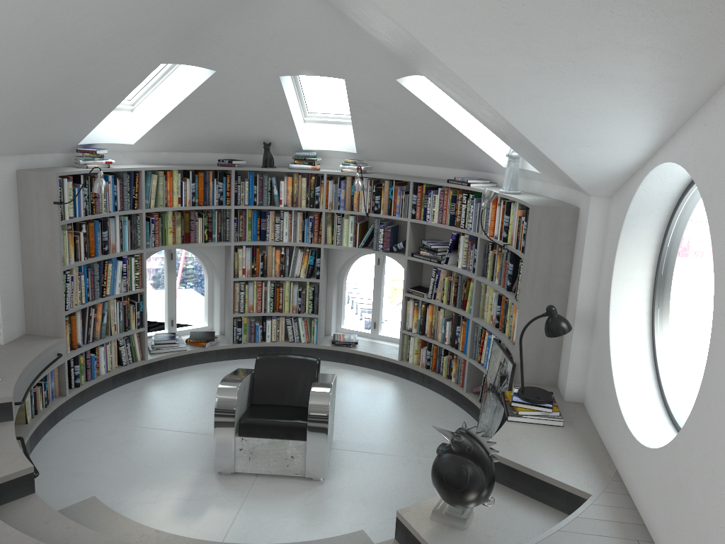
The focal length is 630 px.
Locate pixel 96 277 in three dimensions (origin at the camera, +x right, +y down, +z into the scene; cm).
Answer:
(-234, 21, 553)

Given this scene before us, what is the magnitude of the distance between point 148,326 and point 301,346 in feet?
28.8

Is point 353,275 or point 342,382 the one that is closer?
point 342,382

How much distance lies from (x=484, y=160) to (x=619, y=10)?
3.43m

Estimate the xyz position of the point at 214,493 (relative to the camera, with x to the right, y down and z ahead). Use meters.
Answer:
(-1.03, 1.67, 4.36)

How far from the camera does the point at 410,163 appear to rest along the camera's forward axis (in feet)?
21.2

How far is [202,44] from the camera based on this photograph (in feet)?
15.6

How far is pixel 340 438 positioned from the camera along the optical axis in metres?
5.19

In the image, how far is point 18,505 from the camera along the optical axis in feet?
11.7

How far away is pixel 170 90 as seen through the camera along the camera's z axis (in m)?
5.52

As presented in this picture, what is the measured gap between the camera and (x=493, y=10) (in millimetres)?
2272

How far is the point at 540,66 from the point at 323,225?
412 centimetres

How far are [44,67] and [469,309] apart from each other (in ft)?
12.8

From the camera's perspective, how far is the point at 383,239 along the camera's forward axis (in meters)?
6.40

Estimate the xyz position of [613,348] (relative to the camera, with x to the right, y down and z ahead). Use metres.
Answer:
(1.58, 0.60, 3.94)

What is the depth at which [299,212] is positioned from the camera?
6.60 meters

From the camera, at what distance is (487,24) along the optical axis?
2363 mm

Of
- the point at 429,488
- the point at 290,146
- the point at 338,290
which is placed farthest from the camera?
the point at 338,290

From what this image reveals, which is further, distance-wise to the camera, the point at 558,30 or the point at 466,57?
the point at 466,57

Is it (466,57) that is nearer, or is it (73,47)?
(466,57)

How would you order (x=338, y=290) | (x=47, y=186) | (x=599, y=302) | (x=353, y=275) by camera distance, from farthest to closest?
1. (x=353, y=275)
2. (x=338, y=290)
3. (x=47, y=186)
4. (x=599, y=302)

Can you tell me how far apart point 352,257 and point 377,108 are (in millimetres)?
1949

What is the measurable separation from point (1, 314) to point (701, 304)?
1694 centimetres
